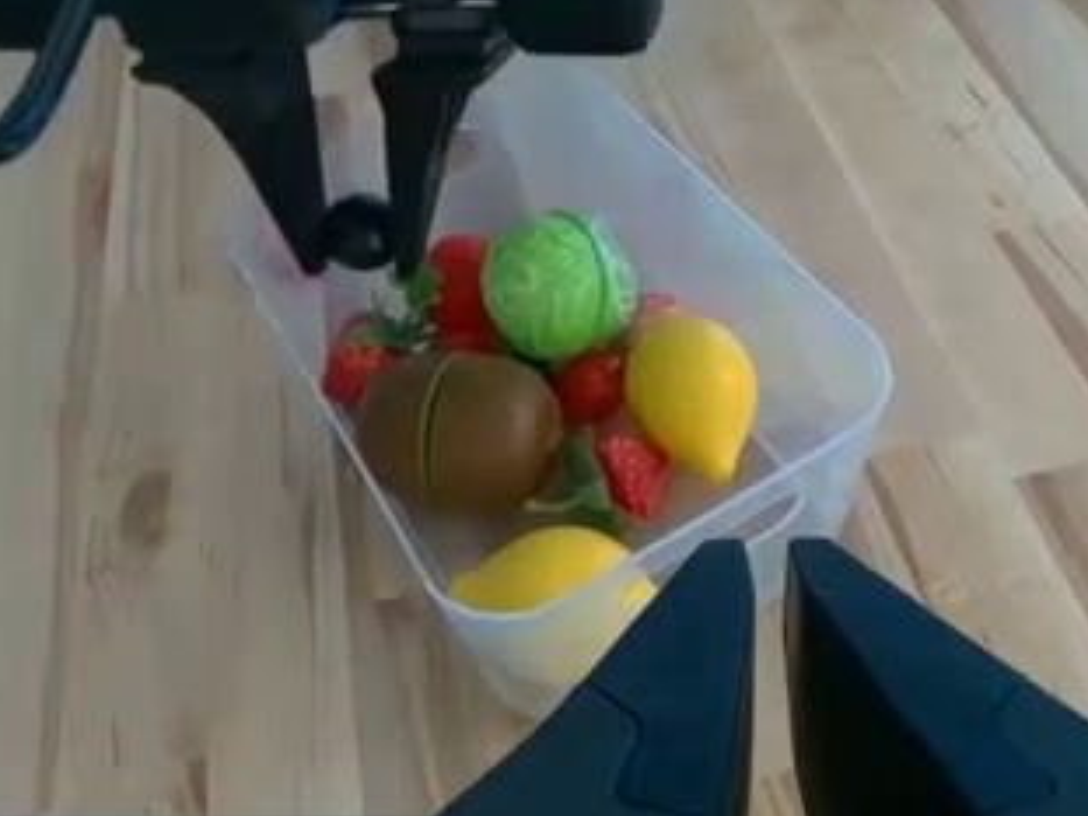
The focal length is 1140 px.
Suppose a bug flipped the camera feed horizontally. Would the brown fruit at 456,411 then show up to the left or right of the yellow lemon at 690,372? right
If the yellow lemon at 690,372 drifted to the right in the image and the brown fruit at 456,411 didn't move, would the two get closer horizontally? no
